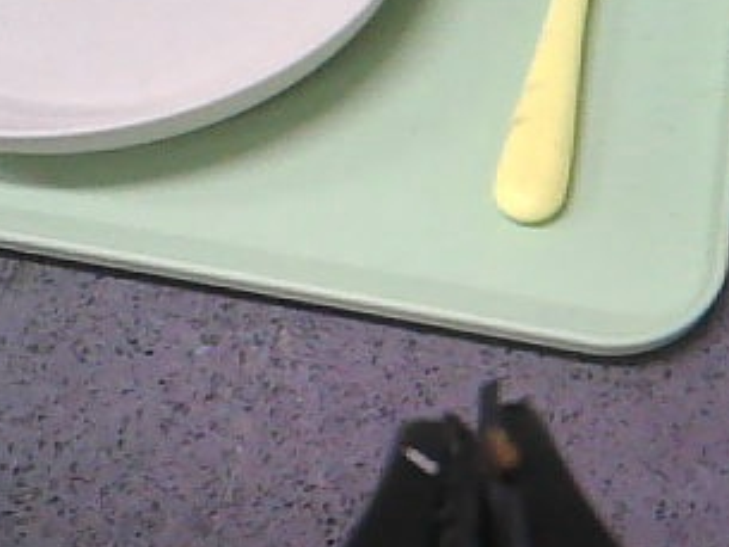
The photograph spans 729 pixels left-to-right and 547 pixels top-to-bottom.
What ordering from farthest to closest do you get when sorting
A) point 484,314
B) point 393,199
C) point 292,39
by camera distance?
point 292,39, point 393,199, point 484,314

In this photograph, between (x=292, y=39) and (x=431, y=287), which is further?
(x=292, y=39)

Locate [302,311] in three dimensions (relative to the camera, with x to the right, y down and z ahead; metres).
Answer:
(-0.018, 0.011, 0.342)

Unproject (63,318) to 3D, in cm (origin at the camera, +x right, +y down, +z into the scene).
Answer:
(-8.6, 1.3, 34.8)

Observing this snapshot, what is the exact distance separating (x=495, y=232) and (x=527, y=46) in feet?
0.254

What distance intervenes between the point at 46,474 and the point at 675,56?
0.762 ft

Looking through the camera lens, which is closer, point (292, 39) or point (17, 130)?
point (17, 130)

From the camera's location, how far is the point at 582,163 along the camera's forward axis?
1.185ft

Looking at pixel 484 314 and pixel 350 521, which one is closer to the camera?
pixel 350 521

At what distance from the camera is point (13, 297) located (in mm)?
354

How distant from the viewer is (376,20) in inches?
15.82

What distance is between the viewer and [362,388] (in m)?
0.327

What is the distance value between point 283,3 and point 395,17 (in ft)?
0.129

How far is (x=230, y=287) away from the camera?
346mm

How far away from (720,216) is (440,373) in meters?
0.093

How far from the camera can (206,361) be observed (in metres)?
0.336

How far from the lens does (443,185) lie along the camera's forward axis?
361 mm

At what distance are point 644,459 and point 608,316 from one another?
42 mm

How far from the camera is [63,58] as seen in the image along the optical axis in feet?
1.311

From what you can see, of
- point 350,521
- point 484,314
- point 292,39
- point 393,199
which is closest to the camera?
point 350,521

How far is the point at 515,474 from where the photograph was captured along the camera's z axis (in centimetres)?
9.9

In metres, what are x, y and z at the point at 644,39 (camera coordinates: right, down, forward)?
(0.094, -0.079, 0.388)

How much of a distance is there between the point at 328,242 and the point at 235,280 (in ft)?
0.100
